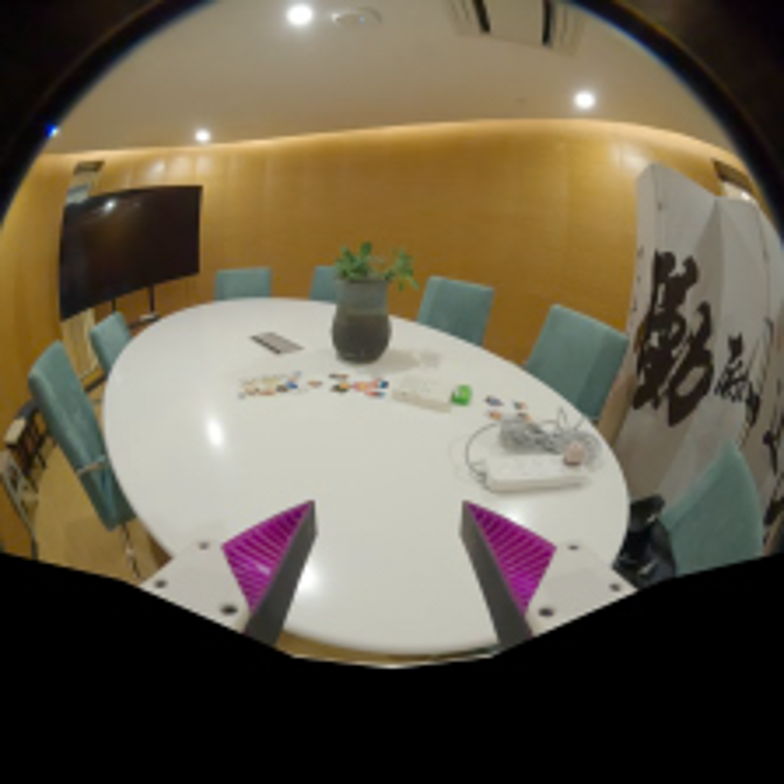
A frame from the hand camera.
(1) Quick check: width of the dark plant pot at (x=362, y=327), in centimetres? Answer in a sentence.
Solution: The real-world width of the dark plant pot at (x=362, y=327) is close to 18.1 centimetres.
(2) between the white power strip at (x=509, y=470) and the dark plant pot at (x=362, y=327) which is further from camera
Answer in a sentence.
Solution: Between the white power strip at (x=509, y=470) and the dark plant pot at (x=362, y=327), the one lying at greater depth is the dark plant pot.
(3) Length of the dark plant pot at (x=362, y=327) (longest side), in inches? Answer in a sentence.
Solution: The object referred to as the dark plant pot at (x=362, y=327) is roughly 10.2 inches long.
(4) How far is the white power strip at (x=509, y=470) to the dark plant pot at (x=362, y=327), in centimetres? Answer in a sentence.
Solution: The white power strip at (x=509, y=470) and the dark plant pot at (x=362, y=327) sit about 62.0 centimetres from each other.
